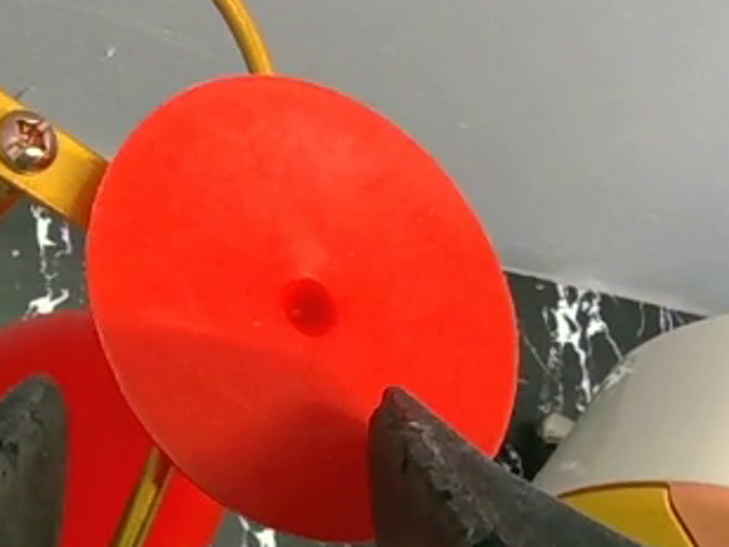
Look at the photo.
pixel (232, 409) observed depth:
14.0 cm.
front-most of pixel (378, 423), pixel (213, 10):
Pixel (378, 423).
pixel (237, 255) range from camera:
15.3 cm.
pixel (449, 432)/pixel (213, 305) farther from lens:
Pixel (213, 305).
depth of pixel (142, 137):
14.7 cm.
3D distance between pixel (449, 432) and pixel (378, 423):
1.6 cm.
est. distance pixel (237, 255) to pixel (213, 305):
1.0 cm.
